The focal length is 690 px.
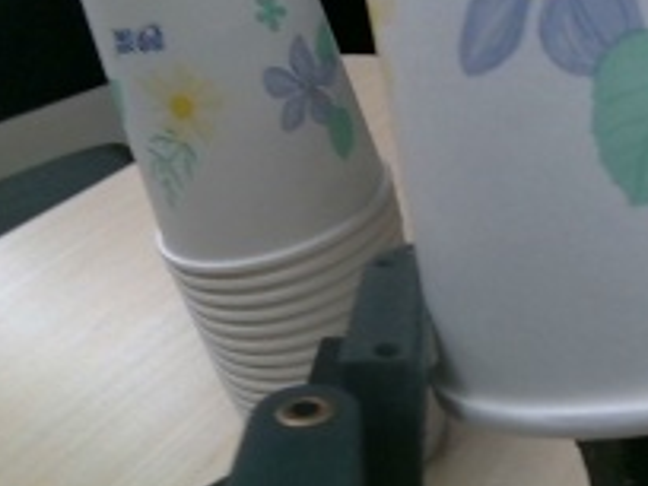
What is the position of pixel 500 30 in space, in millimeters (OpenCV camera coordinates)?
(19, -23, 71)

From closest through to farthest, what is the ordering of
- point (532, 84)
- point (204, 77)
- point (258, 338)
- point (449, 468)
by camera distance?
1. point (532, 84)
2. point (204, 77)
3. point (258, 338)
4. point (449, 468)

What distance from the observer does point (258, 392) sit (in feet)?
0.701

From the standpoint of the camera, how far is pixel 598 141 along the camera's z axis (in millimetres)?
67

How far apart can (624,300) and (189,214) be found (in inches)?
5.24

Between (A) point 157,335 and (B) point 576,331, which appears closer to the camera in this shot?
(B) point 576,331

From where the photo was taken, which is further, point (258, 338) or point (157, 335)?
point (157, 335)

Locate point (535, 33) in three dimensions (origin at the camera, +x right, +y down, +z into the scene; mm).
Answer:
(22, -22, 69)

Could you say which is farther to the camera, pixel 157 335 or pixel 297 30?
pixel 157 335

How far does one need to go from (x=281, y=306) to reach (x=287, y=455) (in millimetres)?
124

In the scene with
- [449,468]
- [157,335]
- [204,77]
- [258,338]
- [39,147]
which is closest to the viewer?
[204,77]

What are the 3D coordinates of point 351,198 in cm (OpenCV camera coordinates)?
(0.8, -1.2, 18.6)

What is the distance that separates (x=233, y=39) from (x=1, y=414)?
0.247 meters

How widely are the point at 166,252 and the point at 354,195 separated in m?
0.055

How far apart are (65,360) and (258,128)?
23.4 cm

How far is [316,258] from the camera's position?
0.605 ft

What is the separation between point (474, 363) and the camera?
0.274 feet

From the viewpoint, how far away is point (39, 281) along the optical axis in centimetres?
44.1

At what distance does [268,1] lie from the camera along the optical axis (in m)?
0.163

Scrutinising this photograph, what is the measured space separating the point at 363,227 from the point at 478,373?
110 millimetres

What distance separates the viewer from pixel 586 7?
66 mm

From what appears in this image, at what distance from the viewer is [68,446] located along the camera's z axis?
0.302 meters

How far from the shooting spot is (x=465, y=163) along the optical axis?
3.06 inches
